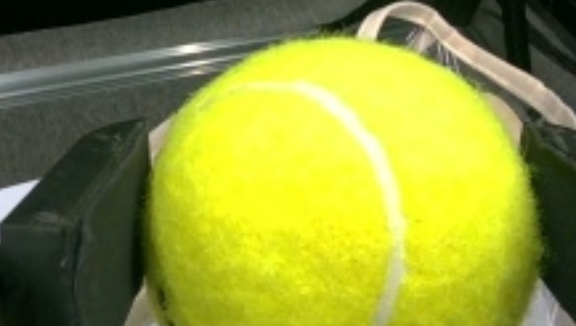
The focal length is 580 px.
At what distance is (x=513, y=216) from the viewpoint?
3.30 inches

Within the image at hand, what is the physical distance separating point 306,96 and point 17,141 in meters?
1.229

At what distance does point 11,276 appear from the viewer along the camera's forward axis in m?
0.069

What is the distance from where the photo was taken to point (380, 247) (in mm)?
75

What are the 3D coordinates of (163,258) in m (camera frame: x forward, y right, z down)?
(0.087, -0.019, 0.014)

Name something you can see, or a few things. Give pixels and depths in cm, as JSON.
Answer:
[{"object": "ball", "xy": [341, 231], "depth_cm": 7.5}]

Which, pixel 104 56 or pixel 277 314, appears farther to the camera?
pixel 104 56

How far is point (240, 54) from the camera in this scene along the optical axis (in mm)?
1360

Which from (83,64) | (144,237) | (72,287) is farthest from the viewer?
(83,64)

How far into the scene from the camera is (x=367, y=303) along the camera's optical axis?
2.99 inches

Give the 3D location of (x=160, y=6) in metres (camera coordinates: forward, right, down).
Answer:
(1.253, -0.282, -0.346)

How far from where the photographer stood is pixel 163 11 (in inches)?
54.92

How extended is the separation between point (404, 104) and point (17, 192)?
340 millimetres

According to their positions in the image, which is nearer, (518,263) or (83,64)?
(518,263)

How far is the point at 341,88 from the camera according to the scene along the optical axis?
8.2 centimetres

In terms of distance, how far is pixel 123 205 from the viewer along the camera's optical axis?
8.4 centimetres

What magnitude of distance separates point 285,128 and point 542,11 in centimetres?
169.7
